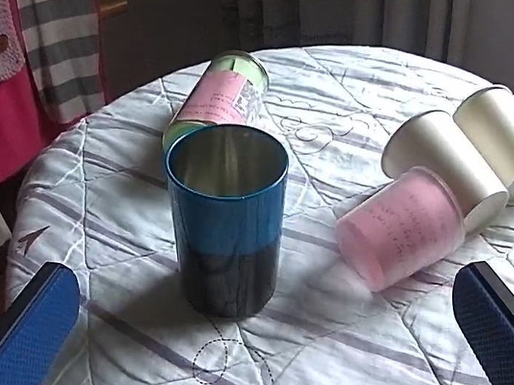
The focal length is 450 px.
(1) Is the pink cup at (x=409, y=223) under 5 cm wide?
A: Yes B: No
Solution: B
(2) In the image, should the white cup at (x=491, y=117) move up or down to reach the pink cup at (x=409, y=223)?
A: down B: up
Solution: A
(3) Which way, left or right, should the white cup at (x=491, y=117) be dragged across the image to reach the pink cup at (x=409, y=223)?
A: right B: left
Solution: B
